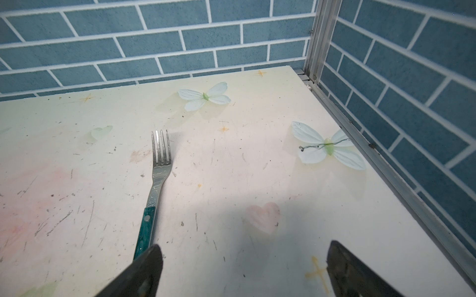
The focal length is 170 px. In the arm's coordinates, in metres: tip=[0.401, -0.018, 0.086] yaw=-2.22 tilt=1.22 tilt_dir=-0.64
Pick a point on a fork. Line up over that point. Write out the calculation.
Fork: pixel (162, 159)
Spot straight below the gripper: (244, 277)
Error right in the picture ≈ -0.112 m
Error up in the picture ≈ 0.131 m
Picture right, in the arm's axes = (cos(yaw), sin(yaw)) = (cos(-2.22), sin(-2.22)) = (-0.605, -0.797)
Picture up, in the arm's axes = (-sin(yaw), cos(yaw)) = (0.797, -0.605)
Move = error right · picture right + error up · picture up = -0.112 · (-0.605, -0.797) + 0.131 · (0.797, -0.605) = (0.172, 0.010) m
Goal = tip + move = (0.401, -0.018) + (0.172, 0.010) = (0.573, -0.008) m
Distance to move = √(0.172² + 0.010²) = 0.172 m
Lined up to begin with (within 0.02 m)? 0.172 ≥ 0.02, so no
